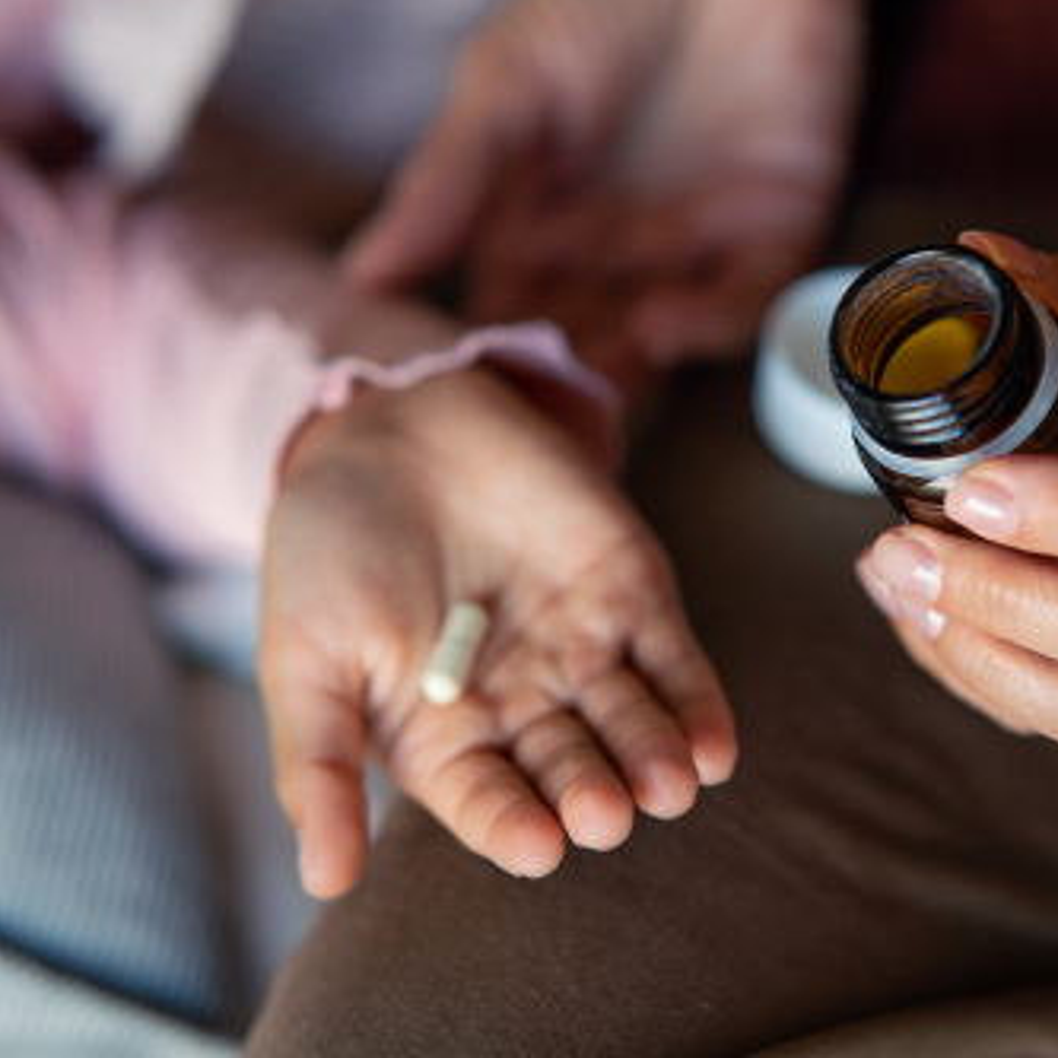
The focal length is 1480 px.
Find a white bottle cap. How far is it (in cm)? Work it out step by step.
Pixel: (808, 386)
Edge pixels: (799, 281), (821, 484)
Apparent size = √((821 - 799)² + (484 - 281)²) = 204 px
True size ≈ 5.6 cm
Distance from the camera = focal length · true size / apparent size = 1480 · 5.6 / 204 = 40.6 cm
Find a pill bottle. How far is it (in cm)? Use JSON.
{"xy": [961, 376], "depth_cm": 24.4}
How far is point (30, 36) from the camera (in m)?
0.470
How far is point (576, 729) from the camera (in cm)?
31.5
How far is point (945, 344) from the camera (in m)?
0.274
